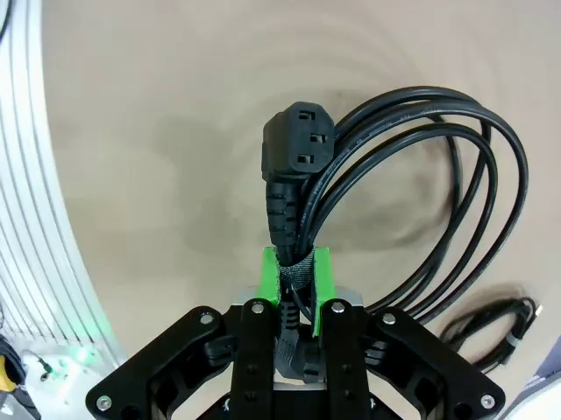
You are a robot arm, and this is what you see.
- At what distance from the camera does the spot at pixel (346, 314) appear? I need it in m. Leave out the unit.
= 0.105
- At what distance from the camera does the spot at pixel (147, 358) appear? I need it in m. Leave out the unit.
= 0.085
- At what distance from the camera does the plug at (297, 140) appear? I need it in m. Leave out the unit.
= 0.109
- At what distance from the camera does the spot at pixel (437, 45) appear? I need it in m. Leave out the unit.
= 0.161
